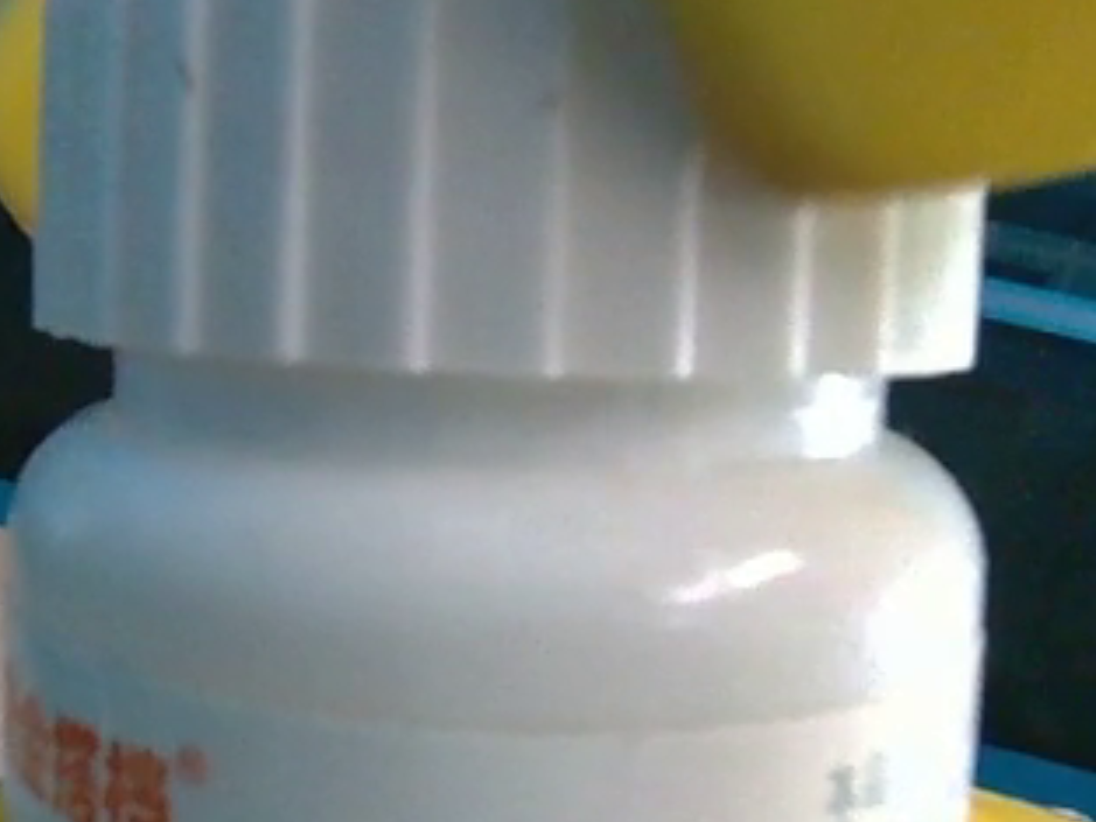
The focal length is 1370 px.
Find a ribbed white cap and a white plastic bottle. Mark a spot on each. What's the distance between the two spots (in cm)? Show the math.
Ribbed white cap: pixel (379, 138), depth: about 4.5 cm
White plastic bottle: pixel (495, 603), depth: about 4.1 cm
Offset across the image: about 1.5 cm
Depth offset = 4.5 - 4.1 = 0.4 cm
Straight-line distance = sqrt(offset across the image^2 + depth offset^2) = sqrt(1.5^2 + 0.4^2) = 1.6 cm
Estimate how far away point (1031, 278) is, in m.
0.61
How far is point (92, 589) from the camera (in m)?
0.05
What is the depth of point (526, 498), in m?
0.04
